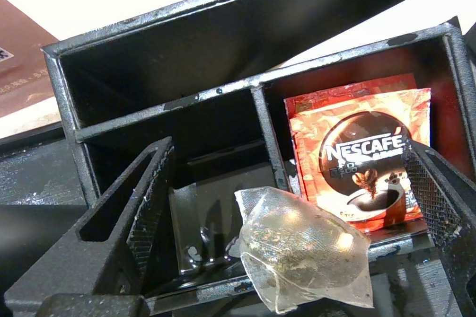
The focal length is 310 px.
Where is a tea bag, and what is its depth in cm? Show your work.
Position in the image: (303, 249)
Endpoints: (302, 199), (306, 301)
Span in the image = sqrt((306 - 302)^2 + (301 - 199)^2) = 102 px
Actual span: about 3.6 cm
Depth = focal length * actual span / span in the image = 310 * 3.6 / 102 = 10.9 cm
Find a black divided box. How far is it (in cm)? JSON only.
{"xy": [160, 77], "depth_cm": 15.3}
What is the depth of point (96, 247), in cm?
6.8
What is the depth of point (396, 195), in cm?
14.5
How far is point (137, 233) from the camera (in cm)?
8.0
